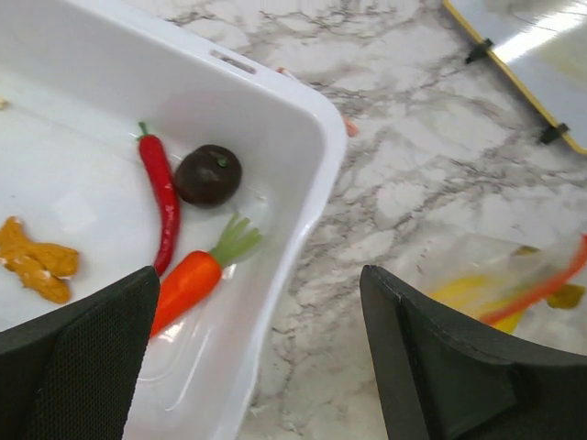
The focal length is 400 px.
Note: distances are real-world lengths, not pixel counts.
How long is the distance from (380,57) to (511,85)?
0.642 feet

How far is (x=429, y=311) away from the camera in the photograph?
9.8 centimetres

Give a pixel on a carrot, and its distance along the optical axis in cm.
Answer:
(193, 275), 35.8 cm

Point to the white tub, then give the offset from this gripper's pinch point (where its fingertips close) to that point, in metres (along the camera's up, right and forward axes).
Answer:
[304, 119], offset (0.100, 0.021, 0.166)

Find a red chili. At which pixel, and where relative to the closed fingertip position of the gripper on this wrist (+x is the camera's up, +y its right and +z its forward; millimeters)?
(163, 192), offset (48, -115, 237)

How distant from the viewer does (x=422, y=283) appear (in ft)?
1.470

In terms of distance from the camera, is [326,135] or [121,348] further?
[326,135]

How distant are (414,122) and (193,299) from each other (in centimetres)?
34.9

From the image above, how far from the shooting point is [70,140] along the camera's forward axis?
40.7cm

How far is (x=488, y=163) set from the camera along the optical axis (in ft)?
1.699

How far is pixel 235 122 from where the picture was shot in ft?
1.164

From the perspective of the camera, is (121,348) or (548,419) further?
(121,348)

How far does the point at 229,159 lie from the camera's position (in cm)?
38.2

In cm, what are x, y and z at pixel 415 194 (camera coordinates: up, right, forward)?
(3.0, 14.6, 48.1)

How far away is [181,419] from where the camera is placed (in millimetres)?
352

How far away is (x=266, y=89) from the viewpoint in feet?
1.015

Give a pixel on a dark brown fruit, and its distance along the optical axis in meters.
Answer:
[207,175], 0.368 meters

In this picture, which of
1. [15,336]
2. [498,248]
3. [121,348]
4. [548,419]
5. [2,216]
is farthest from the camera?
[498,248]

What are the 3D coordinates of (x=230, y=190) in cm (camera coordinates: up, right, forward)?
(2.9, -6.1, 38.2)

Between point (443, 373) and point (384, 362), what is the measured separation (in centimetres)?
4.2

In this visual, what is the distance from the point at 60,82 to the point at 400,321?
0.432 meters
